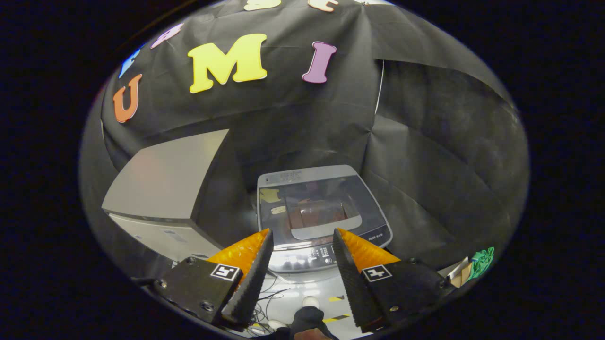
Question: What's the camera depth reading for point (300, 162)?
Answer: about 101 cm

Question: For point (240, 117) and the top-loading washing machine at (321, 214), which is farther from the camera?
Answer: point (240, 117)

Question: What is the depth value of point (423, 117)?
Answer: about 48 cm

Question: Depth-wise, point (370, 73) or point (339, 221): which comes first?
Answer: point (339, 221)

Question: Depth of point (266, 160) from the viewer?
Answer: about 90 cm

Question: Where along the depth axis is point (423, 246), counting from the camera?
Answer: about 56 cm

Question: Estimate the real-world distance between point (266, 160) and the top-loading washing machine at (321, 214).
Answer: about 62 cm

